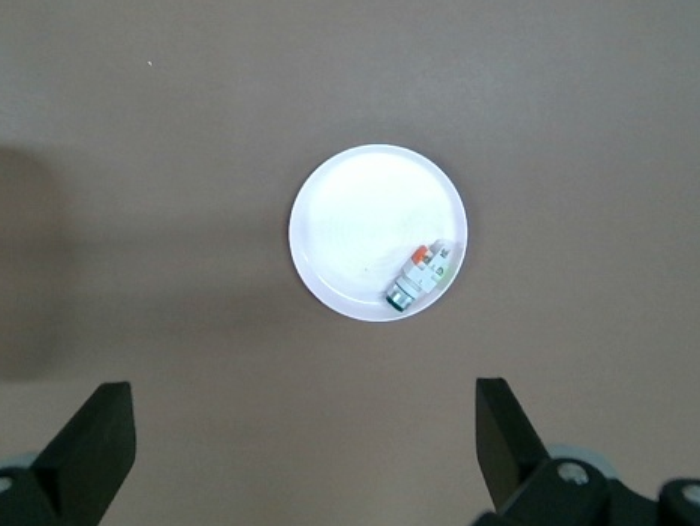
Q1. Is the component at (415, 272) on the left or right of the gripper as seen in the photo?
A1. Right.

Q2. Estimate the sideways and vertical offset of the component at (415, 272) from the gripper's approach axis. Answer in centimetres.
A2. 8.9 cm right and 8.4 cm down.

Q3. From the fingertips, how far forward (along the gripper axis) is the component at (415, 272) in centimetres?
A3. 42.1 cm.

